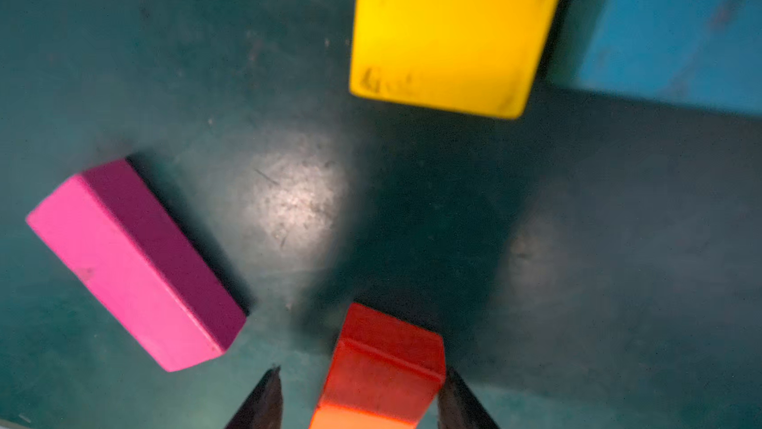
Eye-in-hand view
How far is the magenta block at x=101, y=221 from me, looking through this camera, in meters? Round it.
0.08 m
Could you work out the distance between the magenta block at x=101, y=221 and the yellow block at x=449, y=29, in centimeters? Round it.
9 cm
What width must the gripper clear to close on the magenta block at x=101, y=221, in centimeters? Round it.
3 cm
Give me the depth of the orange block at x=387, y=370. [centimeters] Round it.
8 cm
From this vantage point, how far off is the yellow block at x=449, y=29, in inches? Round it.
2 in
